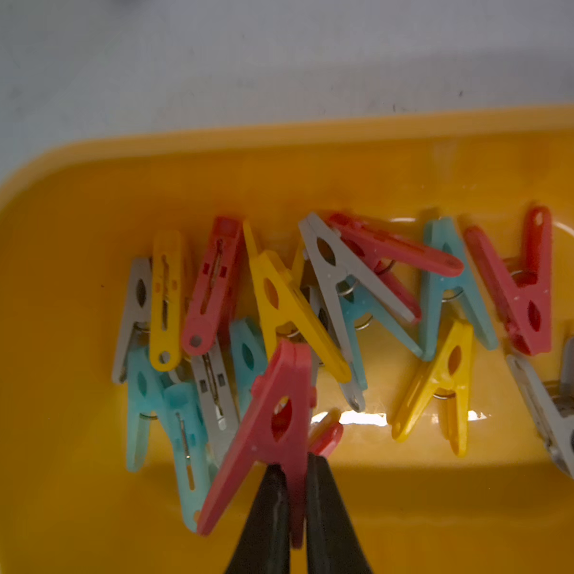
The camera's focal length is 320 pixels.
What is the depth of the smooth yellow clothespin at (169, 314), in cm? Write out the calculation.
Real size ≈ 5.3 cm
Endpoints: (167, 371), (173, 231)
Apparent size = sqrt((173 - 167)^2 + (371 - 231)^2) = 140 px
Depth = focal length * real size / apparent size = 320 * 5.3 / 140 = 12.1 cm
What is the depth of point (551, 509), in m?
0.14
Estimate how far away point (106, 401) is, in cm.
14.4
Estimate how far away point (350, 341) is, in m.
0.13
